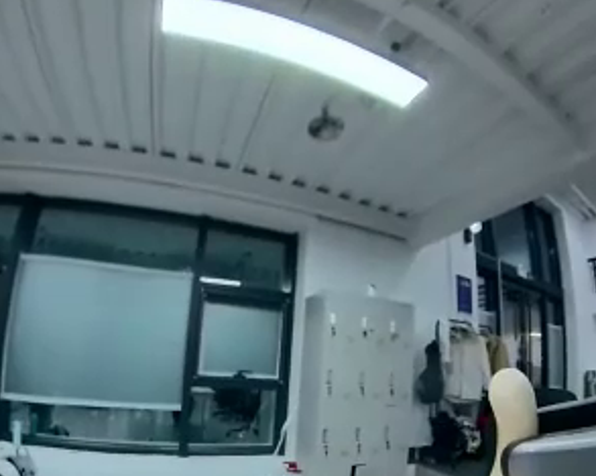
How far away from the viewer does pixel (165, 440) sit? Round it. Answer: About 2.1 metres.
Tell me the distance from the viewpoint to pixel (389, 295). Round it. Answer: About 3.0 metres.
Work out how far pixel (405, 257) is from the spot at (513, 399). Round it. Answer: About 3.3 metres.
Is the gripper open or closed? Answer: I can't tell, because the gripper's jaws aren't clearly visible in the photo.
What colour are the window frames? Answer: The window frames are black.
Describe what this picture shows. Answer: It shows a tilted view of a room with a white ribbed ceiling and a bright light, dark-framed windows, a pale locker cabinet, and clothes hanging on a rack.
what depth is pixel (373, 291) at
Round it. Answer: About 2.4 metres.
